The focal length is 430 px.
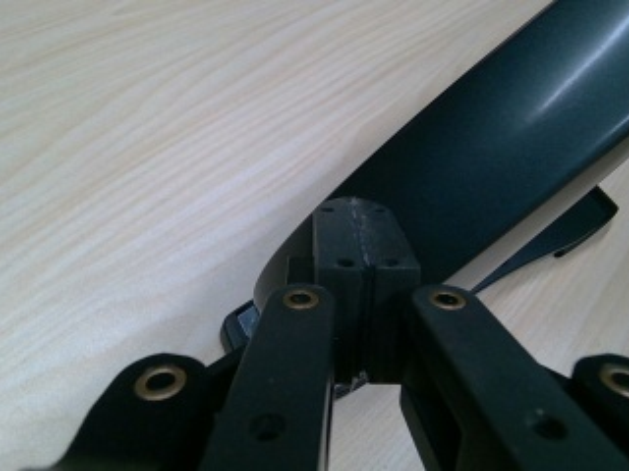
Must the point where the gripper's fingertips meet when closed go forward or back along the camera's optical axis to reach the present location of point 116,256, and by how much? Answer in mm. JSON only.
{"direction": "forward", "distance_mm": 80}

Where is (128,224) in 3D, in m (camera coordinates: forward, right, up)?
(0.200, -0.087, 0.005)

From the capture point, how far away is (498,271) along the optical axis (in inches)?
8.24

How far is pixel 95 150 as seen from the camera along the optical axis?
0.217m

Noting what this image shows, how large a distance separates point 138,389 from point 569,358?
0.693 ft

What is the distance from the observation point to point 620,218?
257 millimetres

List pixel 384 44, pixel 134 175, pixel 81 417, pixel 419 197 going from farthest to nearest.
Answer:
pixel 384 44 → pixel 134 175 → pixel 81 417 → pixel 419 197

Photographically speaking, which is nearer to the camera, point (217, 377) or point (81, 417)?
point (217, 377)

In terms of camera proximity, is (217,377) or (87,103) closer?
(217,377)

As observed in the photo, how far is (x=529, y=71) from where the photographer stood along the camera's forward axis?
0.096 m

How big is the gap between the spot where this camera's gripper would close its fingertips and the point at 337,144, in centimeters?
14.7

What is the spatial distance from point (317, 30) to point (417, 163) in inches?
9.15

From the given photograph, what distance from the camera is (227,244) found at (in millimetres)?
203

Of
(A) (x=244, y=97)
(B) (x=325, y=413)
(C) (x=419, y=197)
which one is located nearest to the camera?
(B) (x=325, y=413)

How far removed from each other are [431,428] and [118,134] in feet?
0.701

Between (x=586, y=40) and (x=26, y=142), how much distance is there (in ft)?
0.773

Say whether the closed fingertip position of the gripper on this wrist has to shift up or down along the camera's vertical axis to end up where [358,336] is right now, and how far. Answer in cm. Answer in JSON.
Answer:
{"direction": "down", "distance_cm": 1.8}

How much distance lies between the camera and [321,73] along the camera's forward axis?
0.901 ft

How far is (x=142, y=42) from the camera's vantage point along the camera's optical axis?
0.856ft

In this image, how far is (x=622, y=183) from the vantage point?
0.899 ft

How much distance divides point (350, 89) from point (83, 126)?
0.513 feet

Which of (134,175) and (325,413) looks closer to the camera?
(325,413)

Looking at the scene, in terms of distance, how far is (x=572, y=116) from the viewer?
0.306 feet

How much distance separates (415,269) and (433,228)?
23 millimetres

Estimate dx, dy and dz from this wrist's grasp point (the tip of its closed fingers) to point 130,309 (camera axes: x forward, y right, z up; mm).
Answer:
(69, -89, -29)

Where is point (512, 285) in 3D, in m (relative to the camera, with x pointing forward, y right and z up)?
(0.220, 0.103, -0.026)

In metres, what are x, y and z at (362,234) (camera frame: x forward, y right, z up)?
(0.095, 0.011, 0.000)
